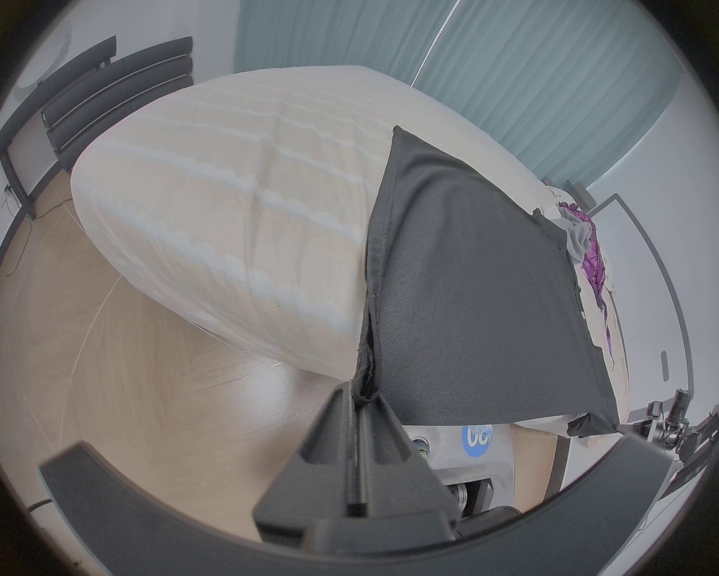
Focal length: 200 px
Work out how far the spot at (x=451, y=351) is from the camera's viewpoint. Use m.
Roughly 0.15 m.

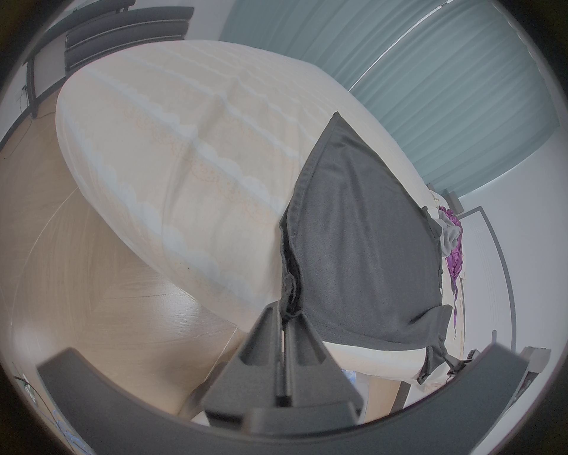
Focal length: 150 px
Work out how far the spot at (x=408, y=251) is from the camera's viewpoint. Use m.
Roughly 0.25 m.

